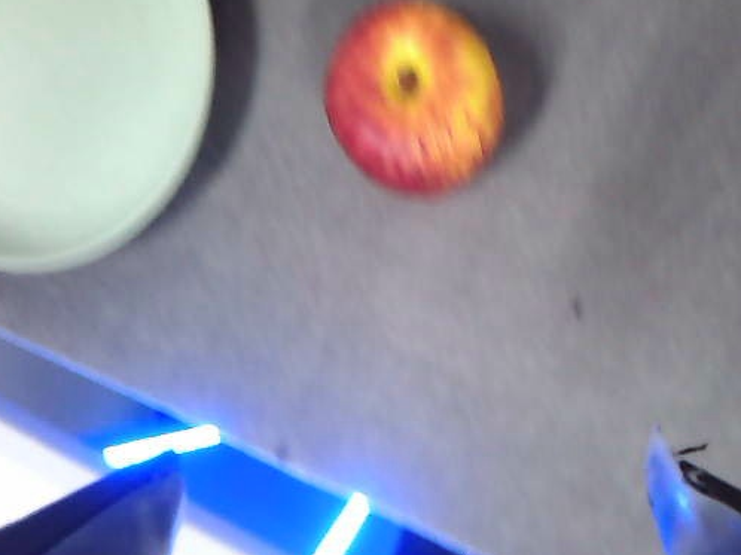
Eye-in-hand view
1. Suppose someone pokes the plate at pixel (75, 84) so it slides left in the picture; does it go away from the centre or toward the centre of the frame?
Away from the centre.
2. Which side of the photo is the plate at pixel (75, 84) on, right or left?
Left.
